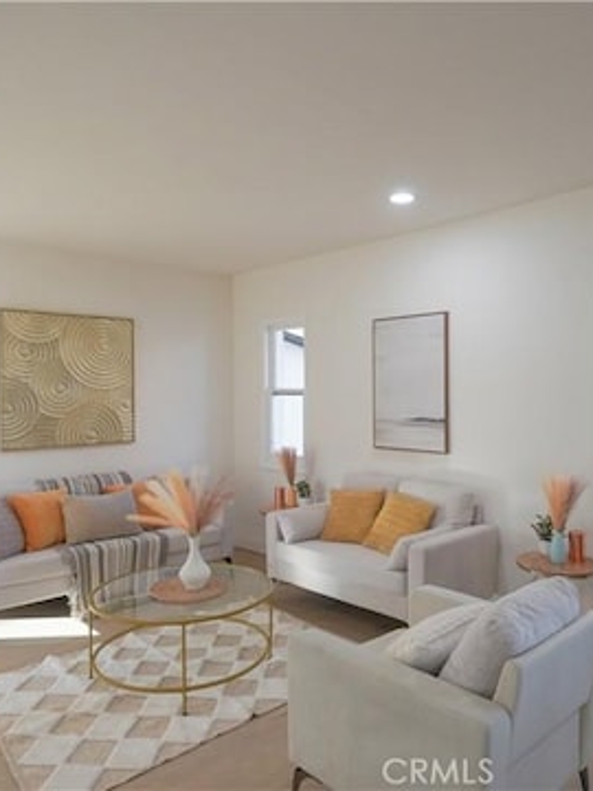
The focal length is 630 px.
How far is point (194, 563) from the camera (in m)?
3.248
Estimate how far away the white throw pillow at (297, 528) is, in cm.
432.4
